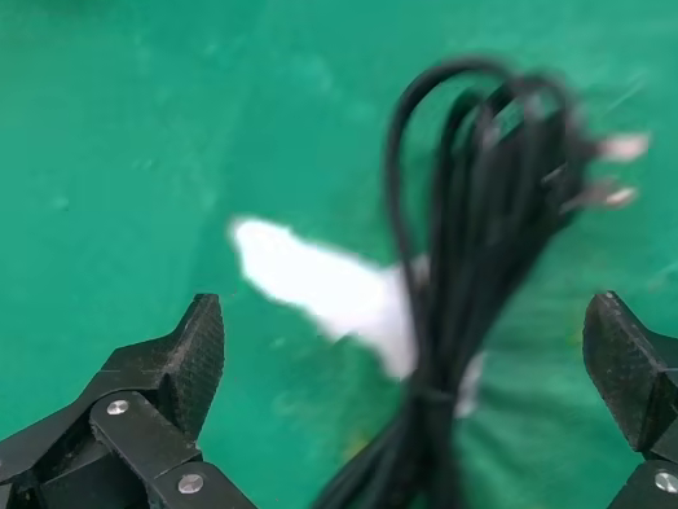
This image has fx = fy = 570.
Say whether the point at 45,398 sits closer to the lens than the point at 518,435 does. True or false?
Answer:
False.
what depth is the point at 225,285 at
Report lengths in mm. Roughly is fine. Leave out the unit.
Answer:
229
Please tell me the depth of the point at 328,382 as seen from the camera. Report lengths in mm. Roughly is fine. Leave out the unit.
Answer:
213
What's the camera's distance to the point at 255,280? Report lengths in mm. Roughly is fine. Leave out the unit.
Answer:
226
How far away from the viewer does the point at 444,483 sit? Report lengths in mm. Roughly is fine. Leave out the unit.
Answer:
186
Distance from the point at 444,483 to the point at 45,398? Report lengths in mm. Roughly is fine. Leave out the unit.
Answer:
172
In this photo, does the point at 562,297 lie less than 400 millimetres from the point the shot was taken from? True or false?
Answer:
True.
